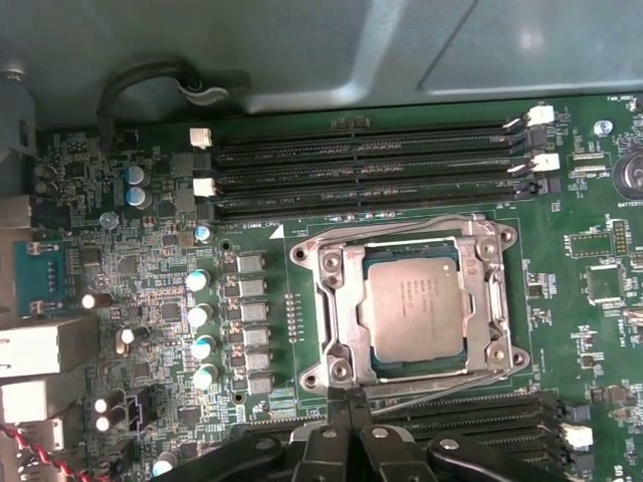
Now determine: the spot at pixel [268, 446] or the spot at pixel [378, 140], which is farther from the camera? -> the spot at pixel [378, 140]
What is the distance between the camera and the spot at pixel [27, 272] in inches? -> around 6.3 inches
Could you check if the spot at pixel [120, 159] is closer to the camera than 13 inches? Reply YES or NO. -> YES
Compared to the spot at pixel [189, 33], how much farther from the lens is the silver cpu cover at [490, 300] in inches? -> around 2.0 inches
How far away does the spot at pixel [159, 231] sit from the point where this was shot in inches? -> around 6.8 inches
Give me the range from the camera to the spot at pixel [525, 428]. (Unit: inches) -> around 6.8 inches
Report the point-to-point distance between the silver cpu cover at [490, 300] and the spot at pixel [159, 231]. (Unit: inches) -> around 5.8 inches
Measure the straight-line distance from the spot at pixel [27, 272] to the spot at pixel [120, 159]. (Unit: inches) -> around 2.4 inches
